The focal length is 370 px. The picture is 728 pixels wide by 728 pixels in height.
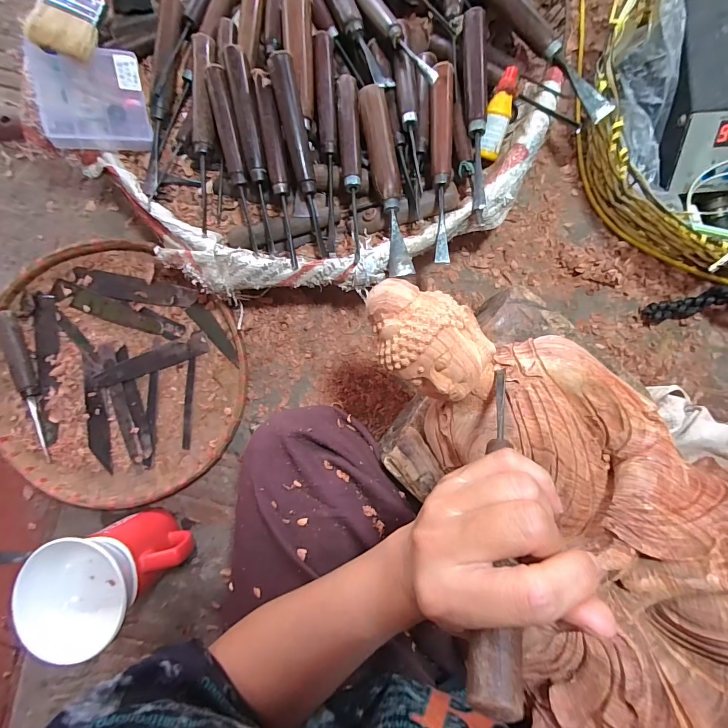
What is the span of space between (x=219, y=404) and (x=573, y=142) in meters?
0.496

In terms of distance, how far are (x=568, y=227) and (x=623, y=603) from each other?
358 millimetres

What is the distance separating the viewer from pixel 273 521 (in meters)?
0.307

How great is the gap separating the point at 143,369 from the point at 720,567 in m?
0.515

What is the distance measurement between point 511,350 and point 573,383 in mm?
45

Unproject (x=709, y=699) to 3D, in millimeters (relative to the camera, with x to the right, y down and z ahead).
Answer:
(181, 175, 195)

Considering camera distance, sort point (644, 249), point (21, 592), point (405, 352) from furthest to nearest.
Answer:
point (644, 249), point (21, 592), point (405, 352)

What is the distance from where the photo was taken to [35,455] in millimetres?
441

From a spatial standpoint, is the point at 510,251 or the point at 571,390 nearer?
the point at 571,390

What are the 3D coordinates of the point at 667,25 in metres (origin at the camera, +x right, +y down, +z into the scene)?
(0.261, -0.291, 0.320)

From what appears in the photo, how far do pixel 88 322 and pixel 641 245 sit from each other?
63.3 centimetres

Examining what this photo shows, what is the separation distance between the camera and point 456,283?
423mm

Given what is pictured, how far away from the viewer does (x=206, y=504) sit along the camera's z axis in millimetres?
438

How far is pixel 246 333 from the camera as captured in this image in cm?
43.0

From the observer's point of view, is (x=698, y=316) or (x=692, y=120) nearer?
(x=692, y=120)

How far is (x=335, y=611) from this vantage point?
0.242 metres

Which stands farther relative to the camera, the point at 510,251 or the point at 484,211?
the point at 510,251

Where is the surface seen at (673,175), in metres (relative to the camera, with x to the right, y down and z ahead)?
(0.297, -0.181, 0.357)

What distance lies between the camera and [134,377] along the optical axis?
43.7 centimetres

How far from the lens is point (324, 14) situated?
36.3cm

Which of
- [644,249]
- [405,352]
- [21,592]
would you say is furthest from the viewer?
[644,249]

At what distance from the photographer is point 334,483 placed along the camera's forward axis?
30.6cm

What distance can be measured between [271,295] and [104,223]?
21.4 centimetres
